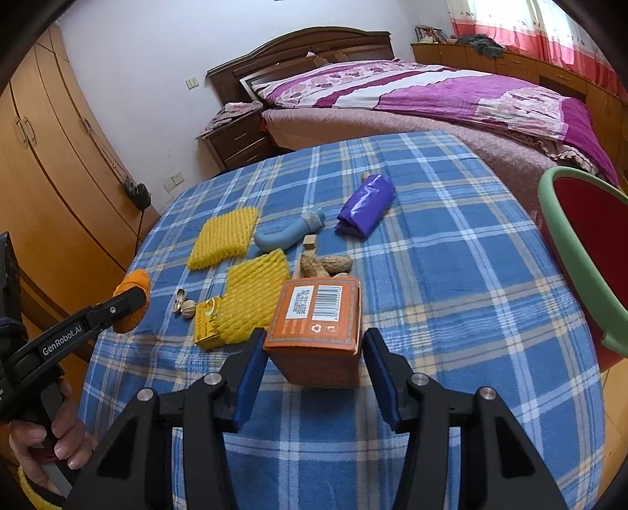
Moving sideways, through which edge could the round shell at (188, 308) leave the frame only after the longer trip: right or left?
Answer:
Right.
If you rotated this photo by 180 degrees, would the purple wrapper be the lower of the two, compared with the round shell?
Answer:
Yes.
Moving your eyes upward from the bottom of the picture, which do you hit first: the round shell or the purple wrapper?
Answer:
The round shell.
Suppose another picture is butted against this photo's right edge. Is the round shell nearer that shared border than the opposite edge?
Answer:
No.
